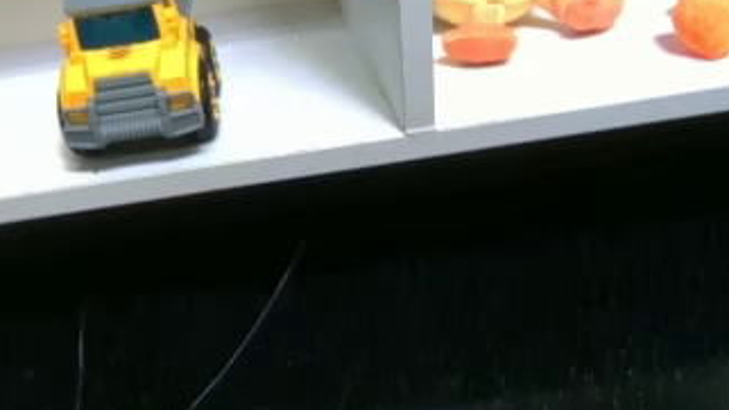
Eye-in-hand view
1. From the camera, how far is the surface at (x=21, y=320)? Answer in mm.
362 millimetres
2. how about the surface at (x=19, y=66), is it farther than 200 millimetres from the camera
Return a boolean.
true
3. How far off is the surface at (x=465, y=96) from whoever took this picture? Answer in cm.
33.9 centimetres
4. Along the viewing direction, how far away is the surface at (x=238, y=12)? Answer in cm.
45.4 centimetres
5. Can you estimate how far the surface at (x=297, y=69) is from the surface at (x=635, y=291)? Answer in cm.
19.5 centimetres
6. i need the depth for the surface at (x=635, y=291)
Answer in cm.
35.5 centimetres
